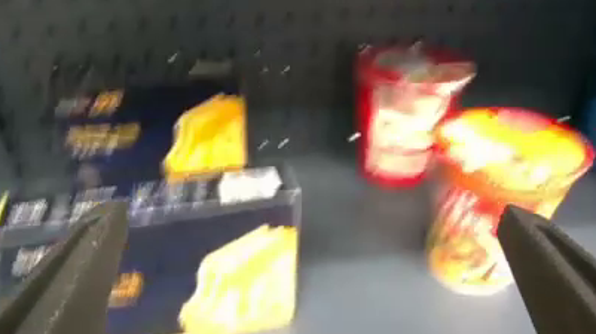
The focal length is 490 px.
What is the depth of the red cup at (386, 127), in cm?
42.5
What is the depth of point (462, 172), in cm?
29.0
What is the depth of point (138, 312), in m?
0.283
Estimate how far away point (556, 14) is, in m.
0.457
